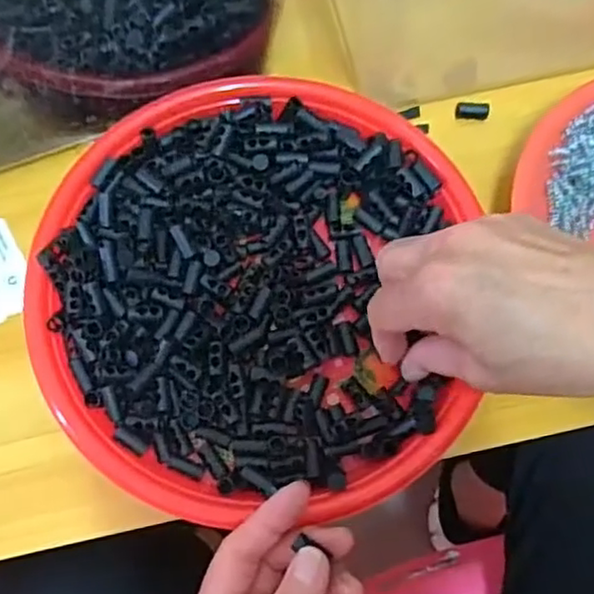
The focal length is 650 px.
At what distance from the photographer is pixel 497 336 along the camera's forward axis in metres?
0.261

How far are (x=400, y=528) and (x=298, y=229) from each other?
0.586 metres

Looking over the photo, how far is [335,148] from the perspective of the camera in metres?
0.370

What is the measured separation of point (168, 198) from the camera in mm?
358

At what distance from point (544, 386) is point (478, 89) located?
0.217 m

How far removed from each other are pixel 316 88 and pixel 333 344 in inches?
5.79

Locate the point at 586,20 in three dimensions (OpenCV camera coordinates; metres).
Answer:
(0.181, -0.173, 0.434)

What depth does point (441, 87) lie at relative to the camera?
40.8 centimetres

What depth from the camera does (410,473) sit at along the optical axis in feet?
1.019

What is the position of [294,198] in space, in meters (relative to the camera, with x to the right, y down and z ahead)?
(-0.002, -0.055, 0.370)

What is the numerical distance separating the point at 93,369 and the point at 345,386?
0.132m

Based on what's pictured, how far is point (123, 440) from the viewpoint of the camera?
32.1 cm

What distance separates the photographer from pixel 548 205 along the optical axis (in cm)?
37.8

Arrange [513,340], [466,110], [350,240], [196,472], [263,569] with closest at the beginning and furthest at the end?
1. [513,340]
2. [263,569]
3. [196,472]
4. [350,240]
5. [466,110]

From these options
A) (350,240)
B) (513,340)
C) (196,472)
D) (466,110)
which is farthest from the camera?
(466,110)

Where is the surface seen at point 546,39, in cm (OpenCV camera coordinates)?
(15.4, -15.9, 42.7)

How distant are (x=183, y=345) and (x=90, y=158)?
0.387 ft

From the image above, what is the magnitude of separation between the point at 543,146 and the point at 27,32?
30.1cm

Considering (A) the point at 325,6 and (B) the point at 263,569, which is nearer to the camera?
(B) the point at 263,569

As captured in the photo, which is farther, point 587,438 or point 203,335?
point 587,438

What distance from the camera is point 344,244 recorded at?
1.204 ft

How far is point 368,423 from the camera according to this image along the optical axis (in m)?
0.345

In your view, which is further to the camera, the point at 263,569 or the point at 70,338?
the point at 70,338
